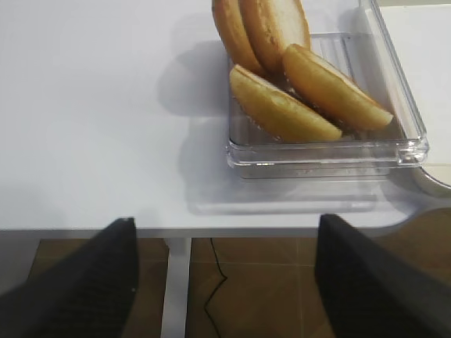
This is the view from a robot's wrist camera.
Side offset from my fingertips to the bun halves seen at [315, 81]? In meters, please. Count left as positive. -0.065
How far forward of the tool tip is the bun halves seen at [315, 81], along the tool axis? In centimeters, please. 16.7
